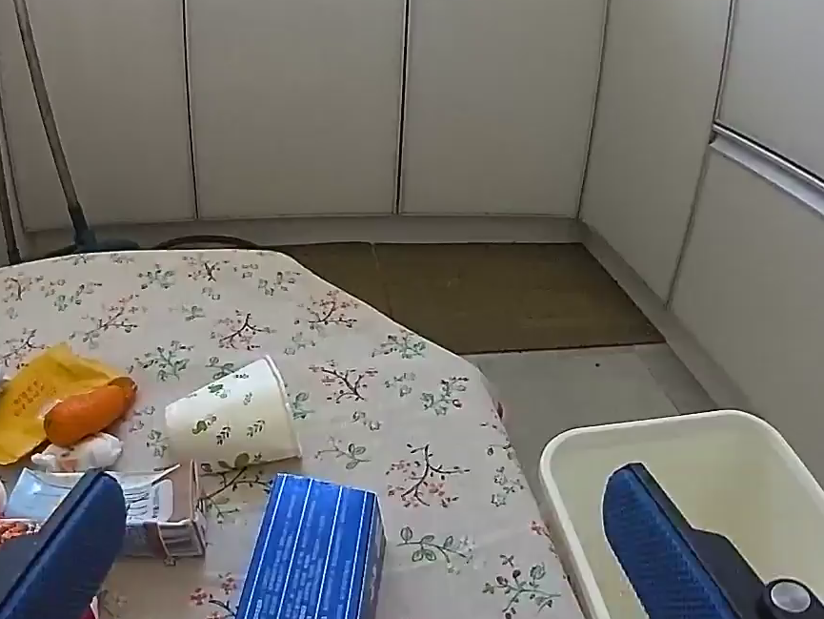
<question>the paper cup at (235, 422) how wide
I need it in millimeters. Roughly is fine.</question>
<answer>Edge to edge, the paper cup at (235, 422) spans 81 millimetres.</answer>
